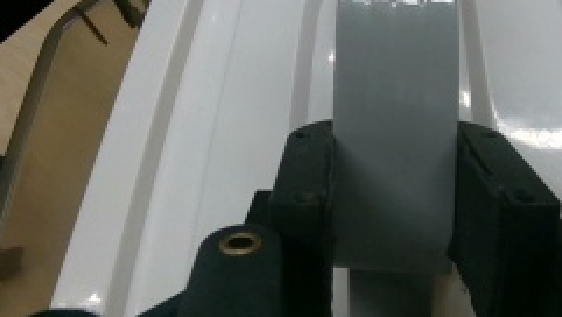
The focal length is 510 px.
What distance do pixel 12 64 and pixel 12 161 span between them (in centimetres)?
22.9

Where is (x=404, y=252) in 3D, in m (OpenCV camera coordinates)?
(0.028, 0.021, 0.111)

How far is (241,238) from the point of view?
0.075 m

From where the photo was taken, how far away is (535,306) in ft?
0.243

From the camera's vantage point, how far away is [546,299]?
7.3 cm

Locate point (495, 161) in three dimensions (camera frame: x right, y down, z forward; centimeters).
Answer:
(3.7, 0.1, 8.4)

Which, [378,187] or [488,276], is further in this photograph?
[378,187]

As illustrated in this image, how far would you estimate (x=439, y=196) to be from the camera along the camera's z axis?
4.20 inches

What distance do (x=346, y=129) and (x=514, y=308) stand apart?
0.168ft

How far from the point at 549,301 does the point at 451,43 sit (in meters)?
0.057

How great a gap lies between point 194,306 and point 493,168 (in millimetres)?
52

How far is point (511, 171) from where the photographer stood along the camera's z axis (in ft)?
0.263

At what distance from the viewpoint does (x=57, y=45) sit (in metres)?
0.319

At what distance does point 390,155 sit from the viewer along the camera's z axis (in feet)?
0.354

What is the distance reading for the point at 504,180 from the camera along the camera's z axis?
0.077 m

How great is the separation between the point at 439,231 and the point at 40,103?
0.271 meters

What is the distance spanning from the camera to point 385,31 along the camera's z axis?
0.360 ft

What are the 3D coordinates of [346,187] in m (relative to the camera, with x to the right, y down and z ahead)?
(0.015, 0.006, 0.111)

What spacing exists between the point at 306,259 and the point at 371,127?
1.64 inches

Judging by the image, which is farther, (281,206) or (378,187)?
(378,187)
